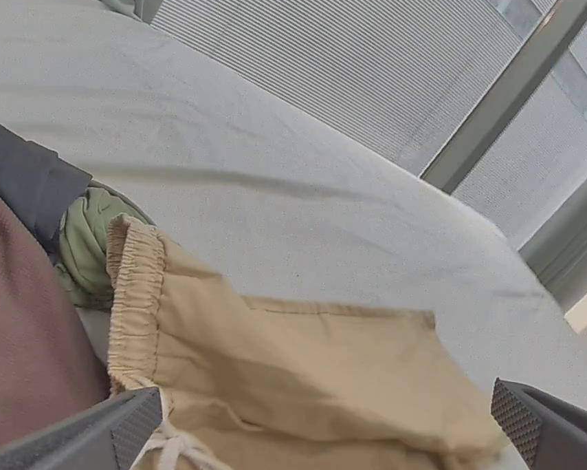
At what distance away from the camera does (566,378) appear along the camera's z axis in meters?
0.649

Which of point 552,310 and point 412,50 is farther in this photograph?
point 412,50

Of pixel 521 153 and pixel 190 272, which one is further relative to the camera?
pixel 521 153

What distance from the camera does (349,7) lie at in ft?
3.497

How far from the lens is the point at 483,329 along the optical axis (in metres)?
0.612

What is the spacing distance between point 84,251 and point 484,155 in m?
1.520

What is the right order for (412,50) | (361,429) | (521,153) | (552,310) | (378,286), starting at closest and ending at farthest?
(361,429)
(378,286)
(552,310)
(412,50)
(521,153)

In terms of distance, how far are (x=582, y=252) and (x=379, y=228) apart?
170.3 centimetres

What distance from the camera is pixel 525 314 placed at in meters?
0.820

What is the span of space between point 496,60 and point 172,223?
147.7 centimetres

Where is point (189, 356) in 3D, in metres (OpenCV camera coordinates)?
(-0.065, 0.075, 0.212)

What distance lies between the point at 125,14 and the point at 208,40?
292 millimetres

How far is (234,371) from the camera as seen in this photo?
214 millimetres

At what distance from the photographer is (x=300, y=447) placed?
262 millimetres

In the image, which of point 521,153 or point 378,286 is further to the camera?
point 521,153

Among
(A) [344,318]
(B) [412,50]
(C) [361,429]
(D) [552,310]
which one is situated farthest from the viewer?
(B) [412,50]

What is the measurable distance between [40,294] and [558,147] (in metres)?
1.898

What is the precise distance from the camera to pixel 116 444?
0.072m

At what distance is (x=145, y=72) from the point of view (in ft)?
2.111

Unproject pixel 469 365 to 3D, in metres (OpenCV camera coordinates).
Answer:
(0.266, 0.203, 0.492)

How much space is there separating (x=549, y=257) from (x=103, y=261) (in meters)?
2.066

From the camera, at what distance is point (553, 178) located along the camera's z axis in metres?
1.498

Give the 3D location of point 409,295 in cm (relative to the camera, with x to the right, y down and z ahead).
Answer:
(18.8, 10.0, 56.1)
